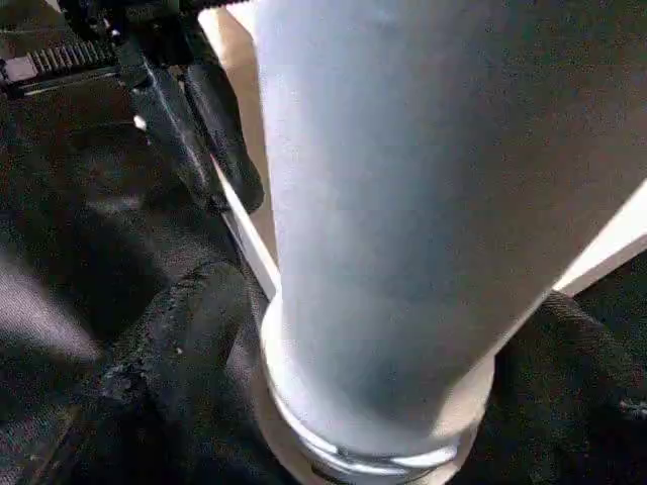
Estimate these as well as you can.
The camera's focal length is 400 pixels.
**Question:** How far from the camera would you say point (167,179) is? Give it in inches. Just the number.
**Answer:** 9.1

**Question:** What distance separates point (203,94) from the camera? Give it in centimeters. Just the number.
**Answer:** 18.5

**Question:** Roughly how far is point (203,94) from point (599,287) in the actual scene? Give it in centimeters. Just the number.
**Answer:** 20.8

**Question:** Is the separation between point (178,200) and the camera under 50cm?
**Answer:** yes

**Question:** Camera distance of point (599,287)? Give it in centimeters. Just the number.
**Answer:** 18.8

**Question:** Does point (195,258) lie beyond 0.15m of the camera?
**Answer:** yes

